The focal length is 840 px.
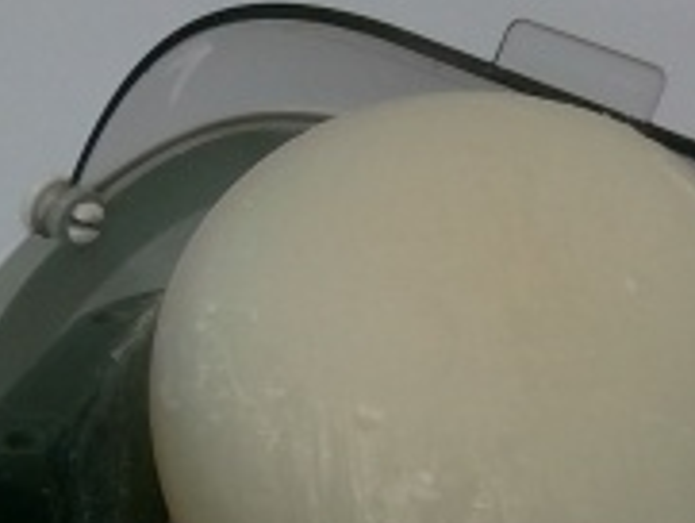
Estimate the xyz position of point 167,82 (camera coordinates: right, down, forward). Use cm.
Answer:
(-2.6, -2.6, 12.4)

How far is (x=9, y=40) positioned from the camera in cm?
21.7

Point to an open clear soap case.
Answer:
(159, 105)

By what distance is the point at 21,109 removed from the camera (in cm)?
20.5

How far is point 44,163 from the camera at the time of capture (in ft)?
0.643

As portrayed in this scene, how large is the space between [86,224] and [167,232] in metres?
0.012

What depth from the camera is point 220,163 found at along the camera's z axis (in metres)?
0.130

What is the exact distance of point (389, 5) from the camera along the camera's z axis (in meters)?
0.195

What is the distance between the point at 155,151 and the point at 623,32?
0.107 meters

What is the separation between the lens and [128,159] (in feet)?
0.418

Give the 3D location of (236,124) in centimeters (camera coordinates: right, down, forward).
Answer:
(-1.6, -2.0, 12.7)

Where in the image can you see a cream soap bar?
(478, 409)

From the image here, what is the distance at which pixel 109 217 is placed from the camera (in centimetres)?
12.8

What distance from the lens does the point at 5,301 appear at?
11.6cm
